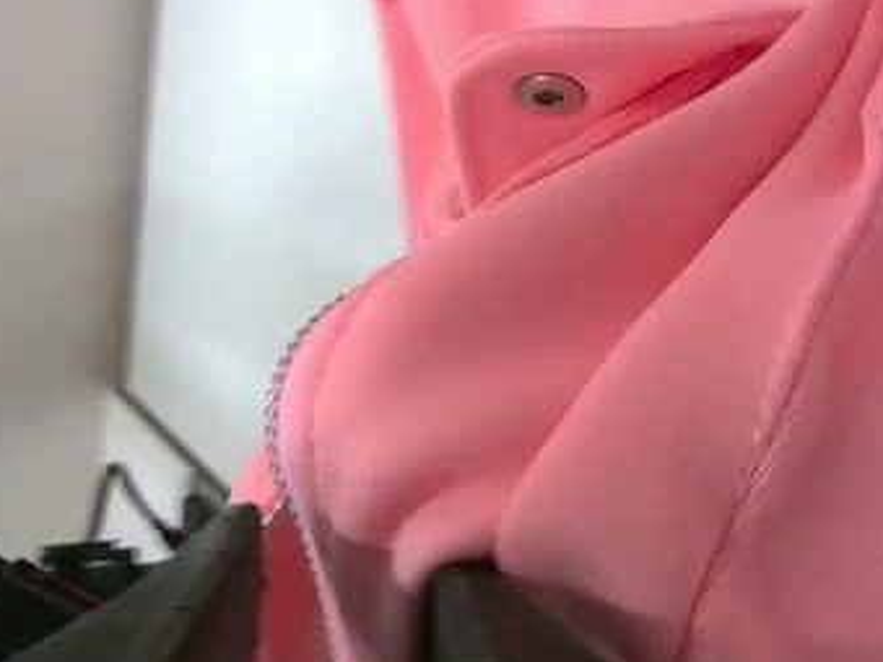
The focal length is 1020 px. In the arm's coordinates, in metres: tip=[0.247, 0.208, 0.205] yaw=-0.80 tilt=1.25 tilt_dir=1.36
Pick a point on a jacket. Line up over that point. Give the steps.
Jacket: pixel (772, 250)
Spot straight below the gripper: (339, 528)
Error right in the image: about 0.047 m
Error up in the image: about 0.037 m
Image right, in the arm's axes = (cos(yaw), sin(yaw)) = (cos(-0.80), sin(-0.80)) = (0.697, -0.717)
Image up, in the arm's axes = (-sin(yaw), cos(yaw)) = (0.717, 0.697)
Move = error right * image right + error up * image up = 0.047 * (0.697, -0.717) + 0.037 * (0.717, 0.697) = (0.059, -0.008) m
New position = tip + move = (0.247, 0.208) + (0.059, -0.008) = (0.306, 0.200) m
Length of the move = sqrt(0.059^2 + (-0.008)^2) = 0.060 m
Lined up to begin with (within 0.02 m)? 0.060 >= 0.02, so no
